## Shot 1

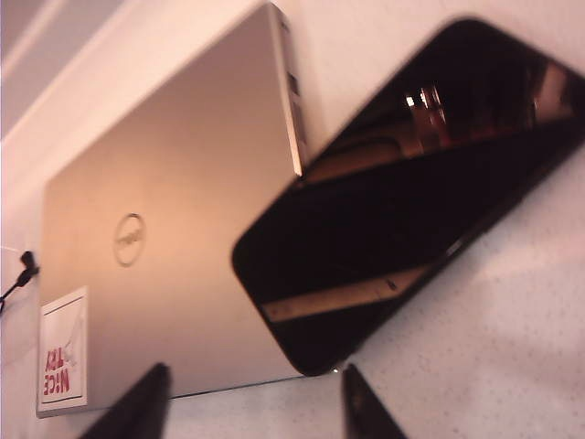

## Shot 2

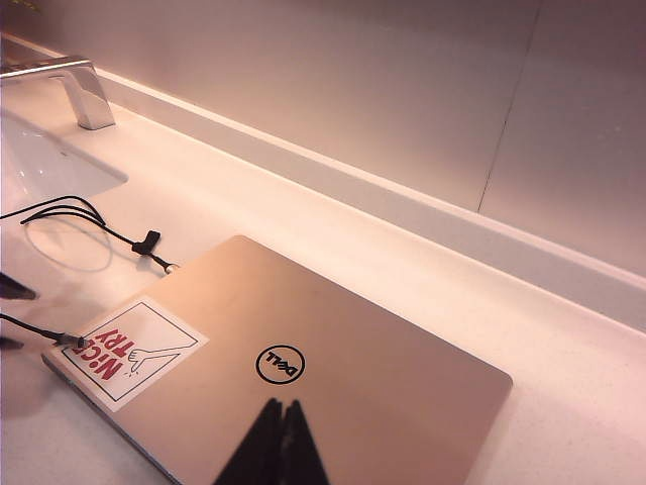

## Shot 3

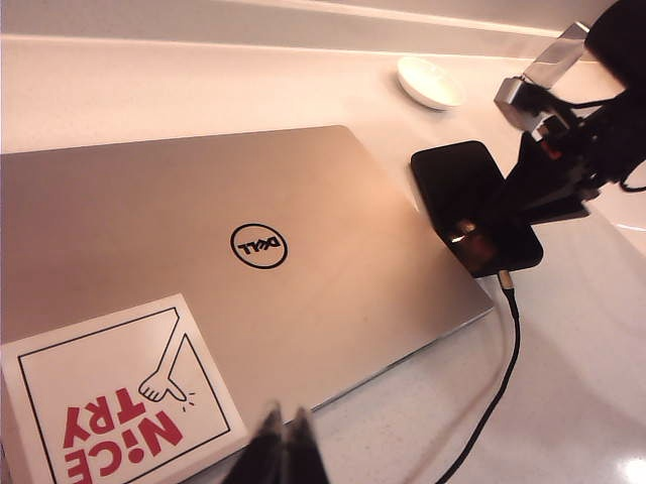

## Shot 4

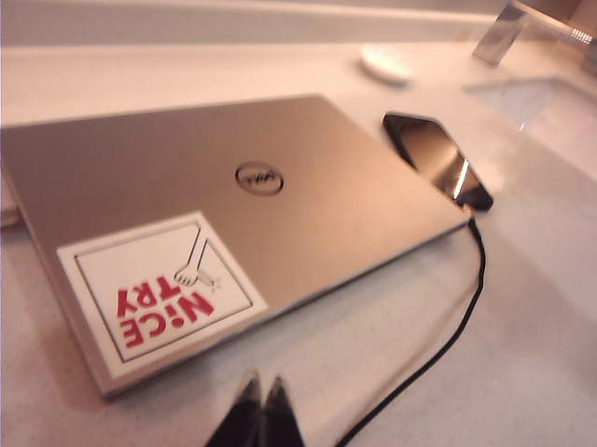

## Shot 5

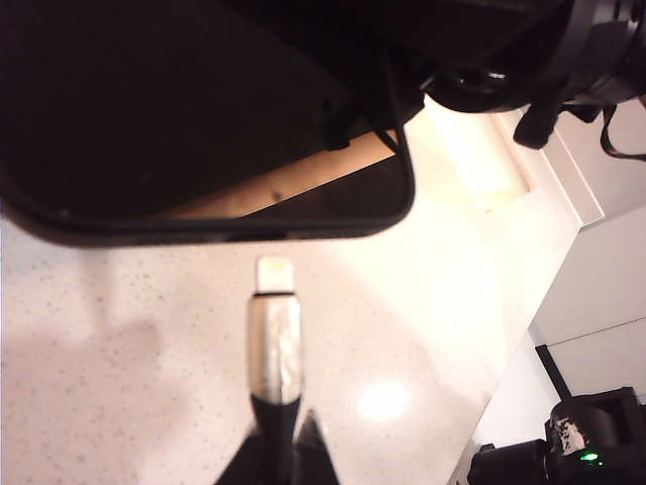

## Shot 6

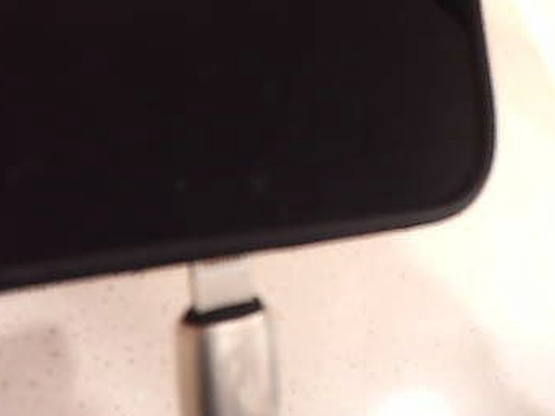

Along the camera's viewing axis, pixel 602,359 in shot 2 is 43.9 cm out.
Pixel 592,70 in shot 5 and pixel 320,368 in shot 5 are 17.3 cm apart.
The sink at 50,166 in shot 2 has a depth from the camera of 67.9 cm.
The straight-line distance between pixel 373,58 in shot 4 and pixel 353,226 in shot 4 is 43.1 cm.
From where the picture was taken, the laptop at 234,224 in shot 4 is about 29.9 cm away.
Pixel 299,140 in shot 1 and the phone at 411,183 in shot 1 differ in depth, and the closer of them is the phone at 411,183 in shot 1.
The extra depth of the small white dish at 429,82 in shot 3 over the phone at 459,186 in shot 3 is 15.2 cm.
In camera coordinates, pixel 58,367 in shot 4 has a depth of 22.0 cm.
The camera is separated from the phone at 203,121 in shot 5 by 8.2 cm.
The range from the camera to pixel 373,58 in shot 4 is 66.7 cm.
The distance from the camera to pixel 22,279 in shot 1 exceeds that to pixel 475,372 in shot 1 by 29.1 cm.
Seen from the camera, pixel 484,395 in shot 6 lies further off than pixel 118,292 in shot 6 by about 10.4 cm.
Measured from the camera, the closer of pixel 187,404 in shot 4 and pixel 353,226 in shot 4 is pixel 187,404 in shot 4.
